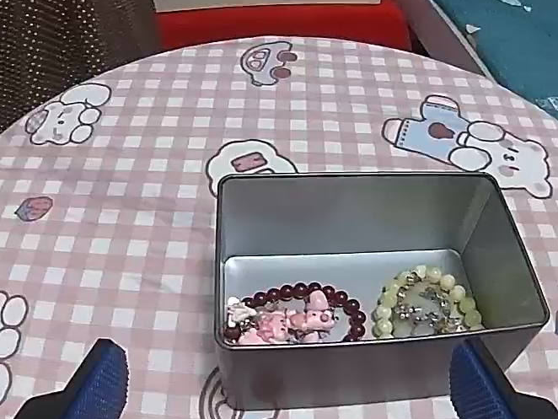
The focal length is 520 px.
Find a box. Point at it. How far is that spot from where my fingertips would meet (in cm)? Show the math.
Where the fingertips would meet: pixel (292, 347), depth ~ 13.1 cm
Box: pixel (348, 233), depth ~ 29.6 cm
Ahead = object depth - fingertip depth = 29.6 - 13.1 = 16.5 cm
Right of the fingertips ~ 3.2 cm
Down from the fingertips ~ -2.2 cm
Straight-line distance = sqrt(ahead**2 + right**2 + down**2) = sqrt(16.5**2 + 3.2**2 + (-2.2)**2) = 17.0 cm
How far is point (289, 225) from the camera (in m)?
0.286
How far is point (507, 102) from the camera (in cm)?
43.3
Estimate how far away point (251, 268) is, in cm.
30.1
